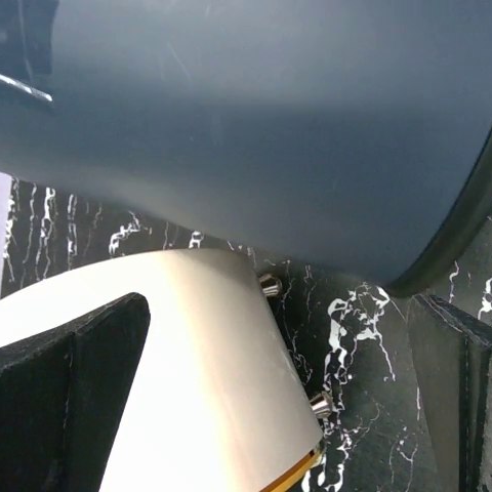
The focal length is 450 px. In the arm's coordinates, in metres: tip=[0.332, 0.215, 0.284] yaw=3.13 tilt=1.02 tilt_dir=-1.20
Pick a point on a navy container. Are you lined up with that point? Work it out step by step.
Navy container: at (301, 125)
Spot straight below the gripper: (382, 287)
Offset right in the image: about -0.005 m
Offset up in the image: about 0.068 m
Image right, in the arm's axes = (cos(yaw), sin(yaw)) = (cos(3.13), sin(3.13)) = (-1.000, 0.012)
Image up, in the arm's axes = (-sin(yaw), cos(yaw)) = (-0.012, -1.000)
Move = offset right * image right + offset up * image up = -0.005 * (-1.000, 0.012) + 0.068 * (-0.012, -1.000) = (0.004, -0.068) m
New position = tip + move = (0.332, 0.215) + (0.004, -0.068) = (0.336, 0.147) m
Length of the move = sqrt(0.004^2 + (-0.068)^2) = 0.068 m
Lined up (within 0.02 m)? 0.068 >= 0.02, so no
